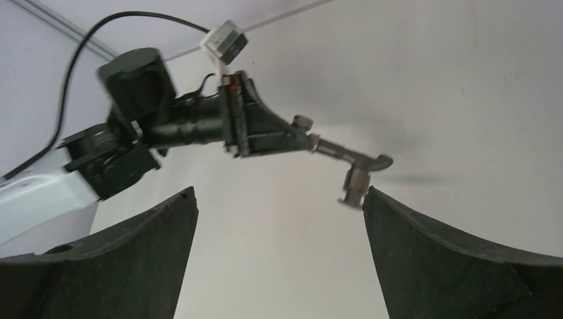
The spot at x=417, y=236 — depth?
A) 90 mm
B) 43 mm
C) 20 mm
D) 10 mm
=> A)
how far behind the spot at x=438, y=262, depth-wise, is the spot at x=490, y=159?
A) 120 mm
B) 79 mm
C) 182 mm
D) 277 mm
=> D)
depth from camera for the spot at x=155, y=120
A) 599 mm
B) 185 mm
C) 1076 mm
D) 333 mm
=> D)
